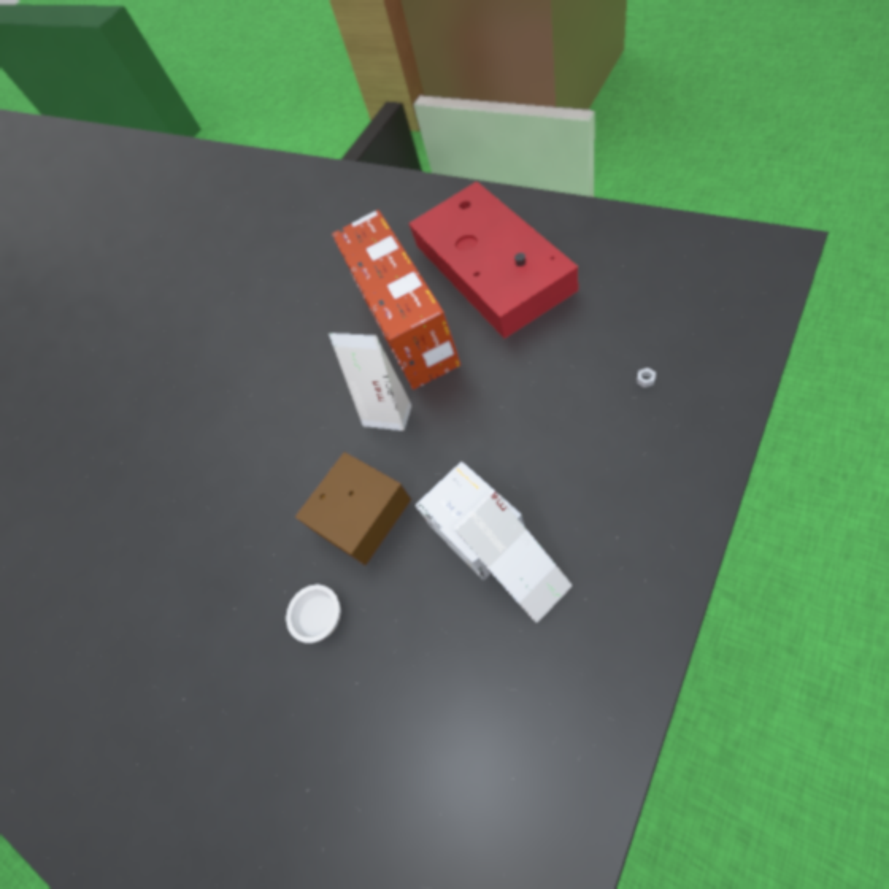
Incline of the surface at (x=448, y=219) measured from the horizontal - 0°
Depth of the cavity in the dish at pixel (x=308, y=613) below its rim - 12 millimeters
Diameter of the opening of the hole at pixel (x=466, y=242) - 28 millimeters
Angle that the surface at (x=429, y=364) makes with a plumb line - 0°
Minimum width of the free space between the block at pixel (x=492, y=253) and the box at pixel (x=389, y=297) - 35 millimeters
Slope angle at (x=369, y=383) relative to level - 75°
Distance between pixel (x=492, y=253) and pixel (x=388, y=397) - 224 millimeters
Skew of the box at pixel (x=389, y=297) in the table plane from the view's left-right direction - 66°
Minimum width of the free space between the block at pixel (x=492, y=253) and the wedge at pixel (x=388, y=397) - 132 millimeters
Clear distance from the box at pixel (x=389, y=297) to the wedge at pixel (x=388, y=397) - 20 millimeters
